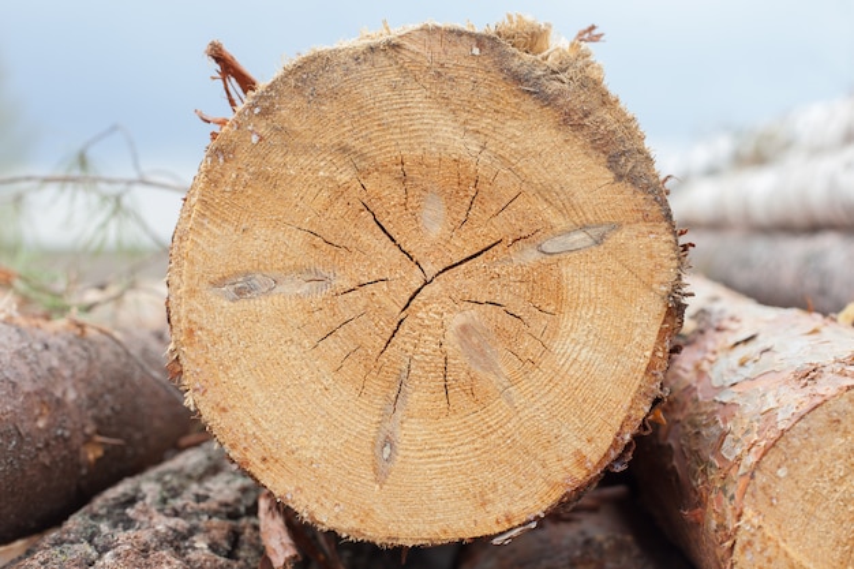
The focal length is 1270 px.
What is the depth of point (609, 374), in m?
0.583
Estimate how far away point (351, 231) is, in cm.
58.7
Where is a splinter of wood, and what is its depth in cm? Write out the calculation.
Location: (231, 73)
Opposite edges: (212, 41), (244, 96)
Size in pixels = sqrt((244 - 212)**2 + (96 - 41)**2) = 64 px
Real size ~ 3.1 cm
Depth = focal length * real size / size in pixels = 1270 * 3.1 / 64 = 61.5 cm
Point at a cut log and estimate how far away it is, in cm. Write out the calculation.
Location: (426, 281)
Opposite edges: (295, 506), (573, 44)
Size in pixels = sqrt((573 - 295)**2 + (506 - 44)**2) = 539 px
Real size ~ 24.7 cm
Depth = focal length * real size / size in pixels = 1270 * 24.7 / 539 = 58.2 cm
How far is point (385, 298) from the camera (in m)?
0.586
